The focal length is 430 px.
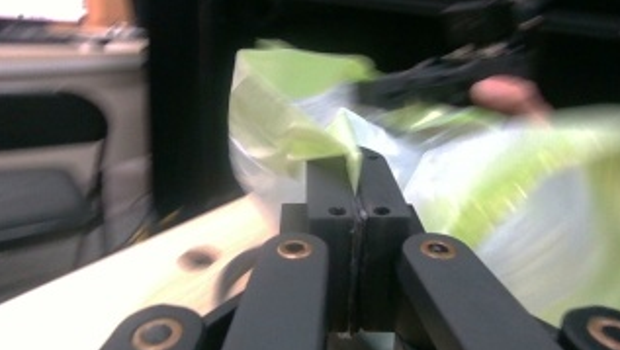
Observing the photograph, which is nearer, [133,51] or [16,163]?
[16,163]

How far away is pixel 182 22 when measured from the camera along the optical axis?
144.6 cm

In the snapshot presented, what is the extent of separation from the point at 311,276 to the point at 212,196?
179.5 cm

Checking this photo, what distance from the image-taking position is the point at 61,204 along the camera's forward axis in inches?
44.71

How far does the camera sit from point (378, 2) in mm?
1265

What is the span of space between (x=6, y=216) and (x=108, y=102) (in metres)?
0.694

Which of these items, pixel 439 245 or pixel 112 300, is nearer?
pixel 439 245

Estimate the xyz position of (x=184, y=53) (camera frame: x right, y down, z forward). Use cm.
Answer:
(-45.3, -43.9, 150.4)

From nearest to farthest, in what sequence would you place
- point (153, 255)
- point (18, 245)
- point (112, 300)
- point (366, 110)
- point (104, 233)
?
1. point (366, 110)
2. point (112, 300)
3. point (153, 255)
4. point (18, 245)
5. point (104, 233)

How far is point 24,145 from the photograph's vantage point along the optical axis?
947 mm

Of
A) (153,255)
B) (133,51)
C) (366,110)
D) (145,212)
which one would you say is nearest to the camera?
(366,110)

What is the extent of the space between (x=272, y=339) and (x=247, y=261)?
0.568m

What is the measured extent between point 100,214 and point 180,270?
2.302ft

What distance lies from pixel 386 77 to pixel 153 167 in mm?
1464

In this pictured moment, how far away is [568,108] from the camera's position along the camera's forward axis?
112.4cm

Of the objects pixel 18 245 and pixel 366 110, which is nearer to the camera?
pixel 366 110

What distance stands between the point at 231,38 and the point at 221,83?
17.5 cm

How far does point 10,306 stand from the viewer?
0.475 m

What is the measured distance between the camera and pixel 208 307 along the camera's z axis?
51.7cm

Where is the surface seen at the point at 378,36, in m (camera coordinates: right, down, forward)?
(0.217, -0.442, 1.333)

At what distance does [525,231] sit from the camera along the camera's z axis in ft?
0.468

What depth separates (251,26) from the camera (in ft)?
5.236

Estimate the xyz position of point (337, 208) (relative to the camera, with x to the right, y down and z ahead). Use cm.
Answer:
(0.6, 0.7, 8.8)
